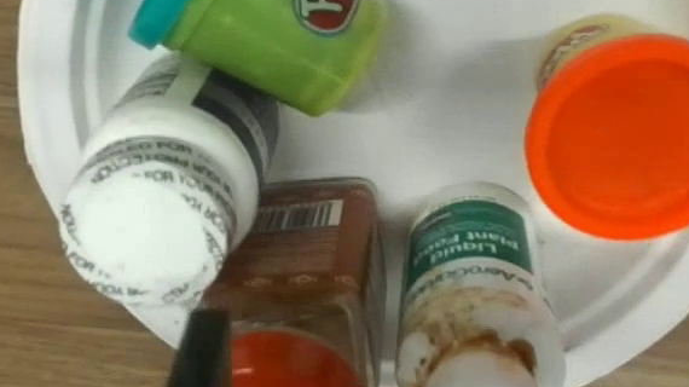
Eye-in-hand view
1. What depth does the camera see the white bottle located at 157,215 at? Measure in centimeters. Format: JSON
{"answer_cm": 20.0}
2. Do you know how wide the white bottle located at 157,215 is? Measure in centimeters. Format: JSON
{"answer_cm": 4.4}
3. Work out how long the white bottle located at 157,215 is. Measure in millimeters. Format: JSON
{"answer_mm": 65}
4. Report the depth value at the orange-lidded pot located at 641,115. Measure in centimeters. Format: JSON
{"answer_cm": 21.0}
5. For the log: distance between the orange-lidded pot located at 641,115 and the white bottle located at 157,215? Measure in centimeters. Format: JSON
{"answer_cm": 11.6}
